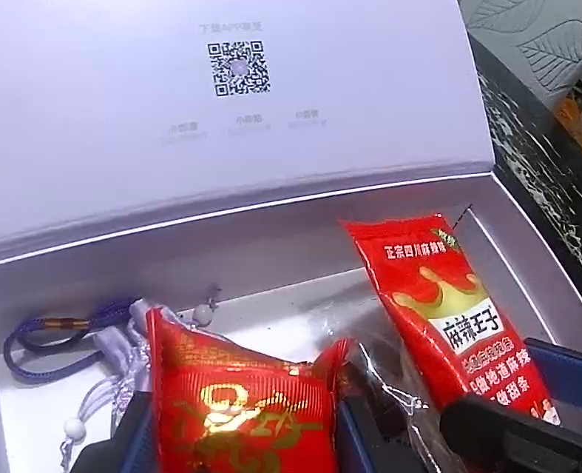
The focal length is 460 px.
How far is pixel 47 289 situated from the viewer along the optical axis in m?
0.13

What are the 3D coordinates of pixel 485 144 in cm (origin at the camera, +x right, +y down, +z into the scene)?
(8.6, -4.2, 18.4)

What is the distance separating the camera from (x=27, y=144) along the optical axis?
0.376 feet

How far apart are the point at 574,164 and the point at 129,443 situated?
39.5 cm

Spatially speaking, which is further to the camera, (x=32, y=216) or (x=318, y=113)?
(x=318, y=113)

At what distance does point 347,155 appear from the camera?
0.15 meters

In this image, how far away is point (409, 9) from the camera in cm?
16.8

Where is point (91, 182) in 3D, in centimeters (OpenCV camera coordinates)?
(-5.7, -1.7, 12.2)

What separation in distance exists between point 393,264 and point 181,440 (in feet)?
0.27

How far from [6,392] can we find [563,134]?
1.515 ft

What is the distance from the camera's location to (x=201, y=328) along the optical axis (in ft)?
0.56

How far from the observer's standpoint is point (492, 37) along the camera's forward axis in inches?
21.19

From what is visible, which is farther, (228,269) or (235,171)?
(228,269)

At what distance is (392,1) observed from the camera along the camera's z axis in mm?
165

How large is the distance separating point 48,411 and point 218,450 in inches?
3.27

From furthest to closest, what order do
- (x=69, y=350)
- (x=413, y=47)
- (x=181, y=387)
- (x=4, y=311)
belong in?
(x=413, y=47)
(x=69, y=350)
(x=4, y=311)
(x=181, y=387)

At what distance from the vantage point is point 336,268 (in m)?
0.19
